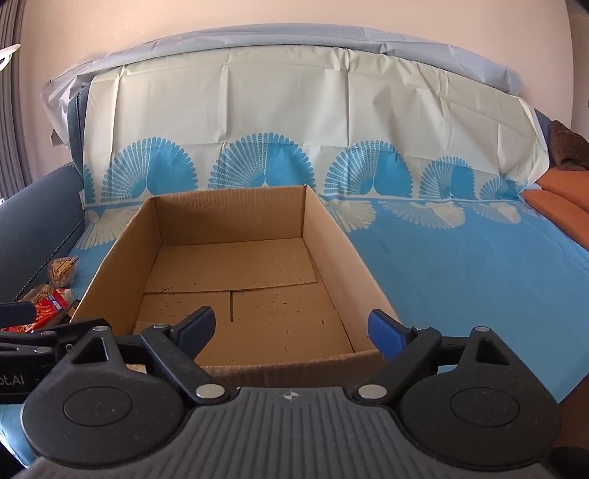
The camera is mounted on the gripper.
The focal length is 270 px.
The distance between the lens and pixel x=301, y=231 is 49.8 centimetres.
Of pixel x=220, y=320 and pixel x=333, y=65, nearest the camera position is pixel x=220, y=320.
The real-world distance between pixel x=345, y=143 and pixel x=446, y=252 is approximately 37.4 centimetres.
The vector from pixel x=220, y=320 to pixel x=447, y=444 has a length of 32.9 centimetres.
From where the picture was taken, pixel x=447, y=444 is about 3.6 centimetres away.
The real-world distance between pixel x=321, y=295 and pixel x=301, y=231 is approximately 15.8 centimetres.
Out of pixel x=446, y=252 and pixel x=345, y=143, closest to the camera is pixel x=446, y=252.
